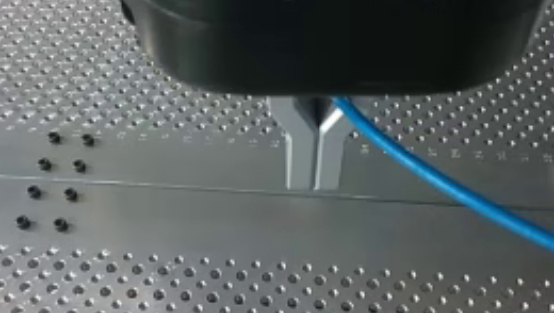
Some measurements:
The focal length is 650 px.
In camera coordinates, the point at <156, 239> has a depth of 51.0 cm.
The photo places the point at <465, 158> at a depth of 57.3 cm.
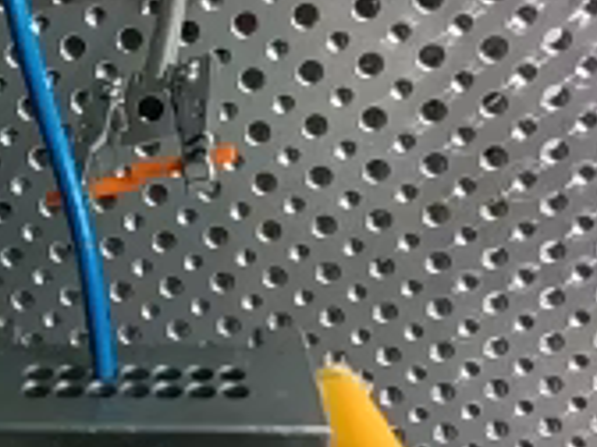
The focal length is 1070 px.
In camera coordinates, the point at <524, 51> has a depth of 37.6 cm.
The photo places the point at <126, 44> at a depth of 37.0 cm.
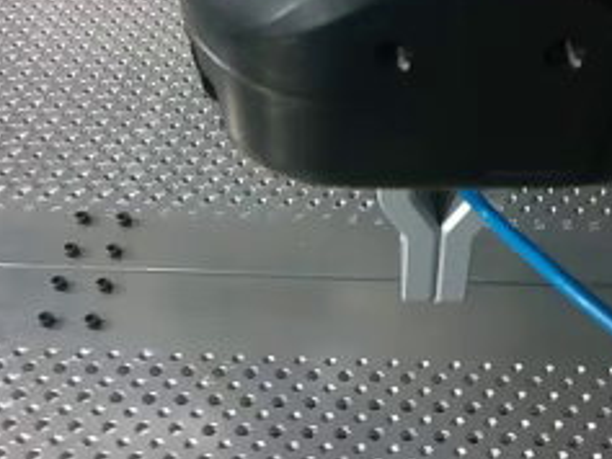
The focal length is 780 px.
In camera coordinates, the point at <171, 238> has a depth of 57.7 cm.
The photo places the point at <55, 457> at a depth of 46.9 cm.
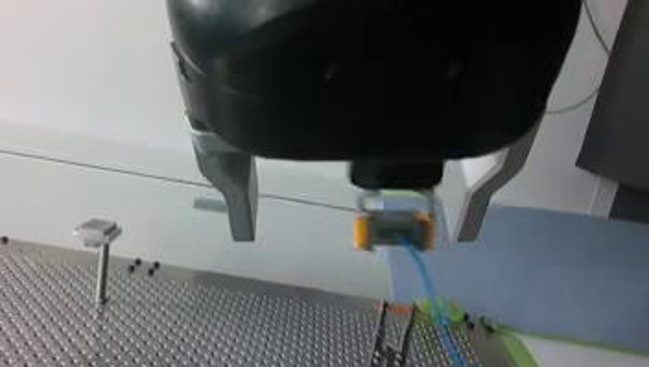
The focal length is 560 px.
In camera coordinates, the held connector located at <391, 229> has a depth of 42.8 cm.
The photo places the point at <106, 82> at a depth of 152.4 cm.
